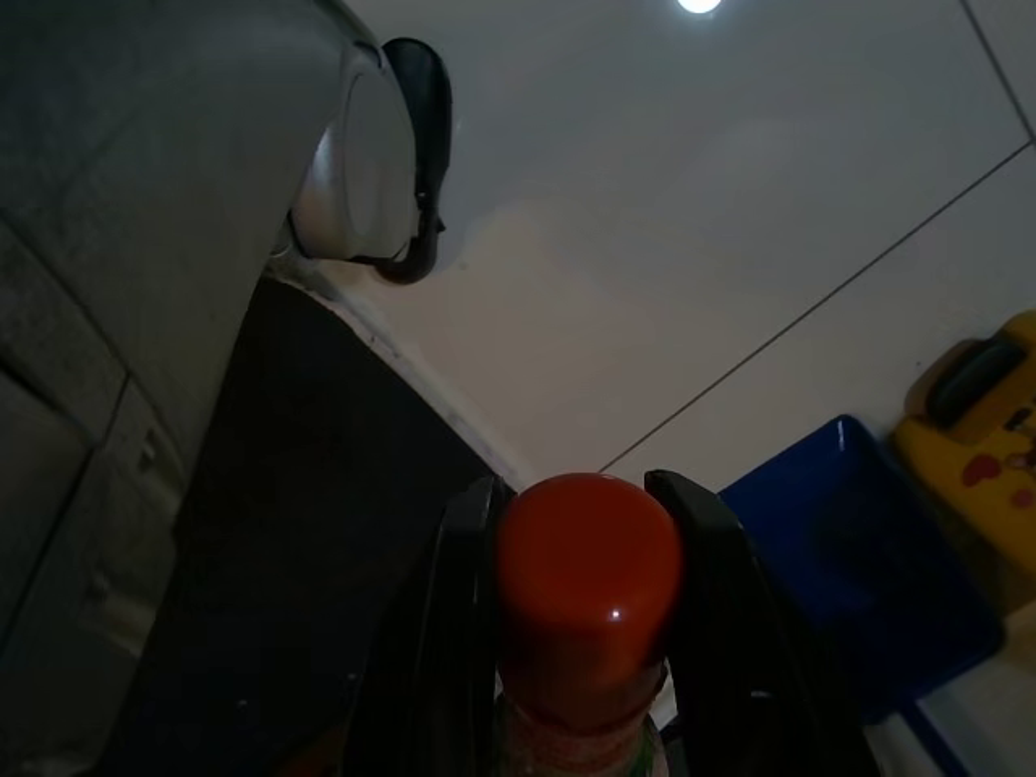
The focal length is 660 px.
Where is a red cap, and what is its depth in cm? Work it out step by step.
Pixel: (588, 546)
Edge pixels: (589, 475), (589, 727)
Size in the image = 727 − 475 = 252 px
Real size ≈ 3.4 cm
Depth = focal length × real size ÷ size in the image = 660 × 3.4 ÷ 252 = 8.9 cm
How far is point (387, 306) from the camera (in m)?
0.63
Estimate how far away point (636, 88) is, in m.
0.56
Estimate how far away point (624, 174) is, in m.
0.59
